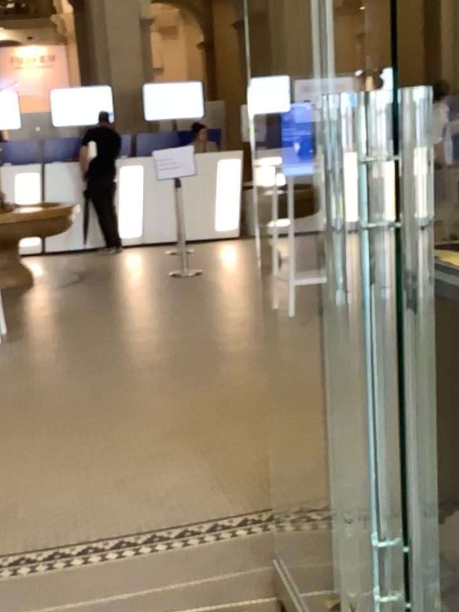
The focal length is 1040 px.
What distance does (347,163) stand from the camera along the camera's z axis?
6.51ft

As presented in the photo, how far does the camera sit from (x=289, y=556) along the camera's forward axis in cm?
364

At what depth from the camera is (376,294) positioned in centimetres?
200

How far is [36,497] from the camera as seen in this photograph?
4349mm

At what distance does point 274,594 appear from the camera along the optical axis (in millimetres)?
3336

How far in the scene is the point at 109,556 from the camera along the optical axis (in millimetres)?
3727

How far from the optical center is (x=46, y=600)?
340cm

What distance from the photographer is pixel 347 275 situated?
6.61ft
